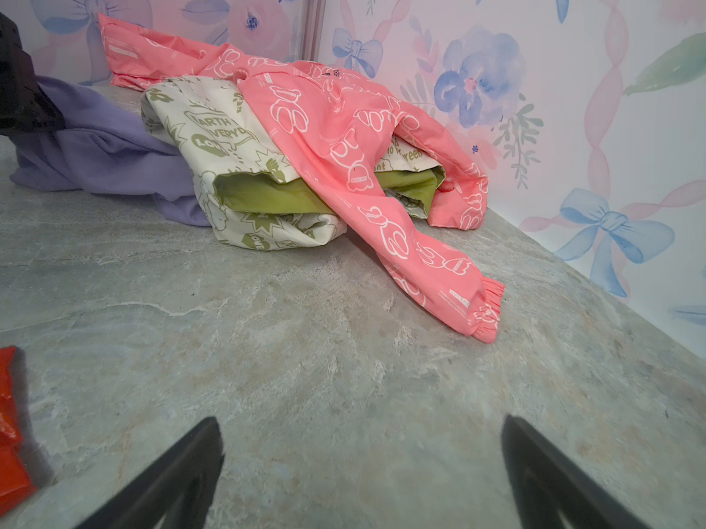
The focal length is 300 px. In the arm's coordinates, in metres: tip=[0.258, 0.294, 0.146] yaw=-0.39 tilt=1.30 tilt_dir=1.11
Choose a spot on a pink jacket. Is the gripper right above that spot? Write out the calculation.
Pink jacket: at (331, 116)
Going straight down, the gripper lands at: (300, 516)
Error right in the image ≈ -0.029 m (measured in the arm's xy plane; from this camera angle, the point appears right of the landing spot)
Error up in the image ≈ 0.321 m
Image right, in the arm's axes = (cos(yaw), sin(yaw)) = (cos(-0.39), sin(-0.39)) = (0.925, -0.380)
Image up, in the arm's axes = (-sin(yaw), cos(yaw)) = (0.380, 0.925)
Move = error right * image right + error up * image up = -0.029 * (0.925, -0.380) + 0.321 * (0.380, 0.925) = (0.095, 0.308) m
New position = tip + move = (0.258, 0.294) + (0.095, 0.308) = (0.353, 0.602) m
Distance to move = sqrt(0.095^2 + 0.308^2) = 0.322 m
Lined up (within 0.02 m)? 0.322 >= 0.02, so no
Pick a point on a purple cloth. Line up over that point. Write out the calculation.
Purple cloth: at (104, 157)
Going straight down, the gripper lands at: (300, 516)
Error right in the image ≈ -0.228 m
Error up in the image ≈ 0.240 m
Image right, in the arm's axes = (cos(yaw), sin(yaw)) = (cos(-0.39), sin(-0.39)) = (0.925, -0.380)
Image up, in the arm's axes = (-sin(yaw), cos(yaw)) = (0.380, 0.925)
Move = error right * image right + error up * image up = -0.228 * (0.925, -0.380) + 0.240 * (0.380, 0.925) = (-0.120, 0.309) m
New position = tip + move = (0.258, 0.294) + (-0.120, 0.309) = (0.138, 0.603) m
Distance to move = sqrt((-0.120)^2 + 0.309^2) = 0.331 m
Lined up before the move (within 0.02 m)? 0.331 >= 0.02, so no
